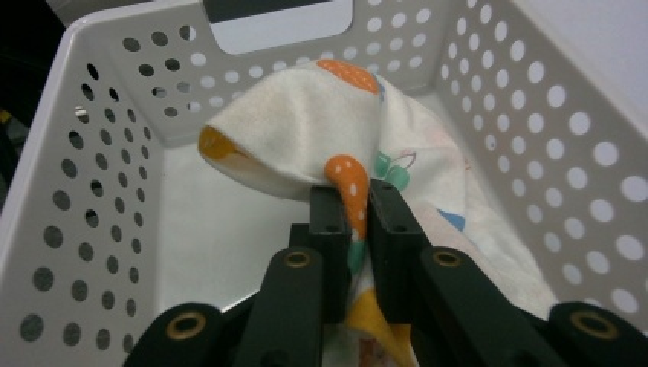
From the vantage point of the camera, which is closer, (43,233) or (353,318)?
(353,318)

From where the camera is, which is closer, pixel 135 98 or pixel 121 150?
pixel 121 150

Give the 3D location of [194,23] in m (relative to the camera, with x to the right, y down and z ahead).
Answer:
(-0.066, -0.082, 0.170)

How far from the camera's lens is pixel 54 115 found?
0.128 metres

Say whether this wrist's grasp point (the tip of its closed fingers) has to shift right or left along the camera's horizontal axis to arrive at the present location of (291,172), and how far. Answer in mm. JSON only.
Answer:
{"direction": "left", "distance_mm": 21}

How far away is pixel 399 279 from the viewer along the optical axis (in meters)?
0.078

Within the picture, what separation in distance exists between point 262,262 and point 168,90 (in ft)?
0.376

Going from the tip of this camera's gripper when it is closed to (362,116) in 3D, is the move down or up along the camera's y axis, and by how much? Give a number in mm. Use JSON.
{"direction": "up", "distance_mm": 31}

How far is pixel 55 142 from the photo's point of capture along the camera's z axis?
0.125 metres

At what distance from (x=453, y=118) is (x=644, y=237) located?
11.9 cm

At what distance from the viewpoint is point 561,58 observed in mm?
126

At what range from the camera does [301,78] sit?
0.387ft

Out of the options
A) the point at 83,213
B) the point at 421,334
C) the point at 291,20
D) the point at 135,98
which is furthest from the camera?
the point at 291,20

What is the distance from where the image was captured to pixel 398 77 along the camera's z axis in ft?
0.726

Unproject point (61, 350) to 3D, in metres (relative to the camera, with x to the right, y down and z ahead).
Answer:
(-0.084, 0.054, 0.106)

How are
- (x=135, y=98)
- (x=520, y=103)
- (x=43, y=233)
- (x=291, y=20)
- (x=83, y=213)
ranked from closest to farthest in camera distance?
(x=43, y=233), (x=83, y=213), (x=520, y=103), (x=135, y=98), (x=291, y=20)

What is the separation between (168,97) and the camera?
198 mm

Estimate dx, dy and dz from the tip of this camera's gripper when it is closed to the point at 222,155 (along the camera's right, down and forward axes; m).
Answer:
(-0.046, -0.017, 0.005)

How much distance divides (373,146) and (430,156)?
3.7 centimetres

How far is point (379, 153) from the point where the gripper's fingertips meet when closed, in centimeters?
3.2

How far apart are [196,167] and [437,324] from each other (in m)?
0.181

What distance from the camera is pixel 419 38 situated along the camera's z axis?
202 mm

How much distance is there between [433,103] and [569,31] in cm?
13.9

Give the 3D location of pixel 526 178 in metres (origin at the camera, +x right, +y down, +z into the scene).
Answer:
(0.097, -0.002, 0.157)

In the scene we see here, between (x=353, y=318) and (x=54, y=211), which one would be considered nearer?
(x=353, y=318)

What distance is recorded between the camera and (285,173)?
108mm

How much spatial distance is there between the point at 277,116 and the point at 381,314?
0.068 meters
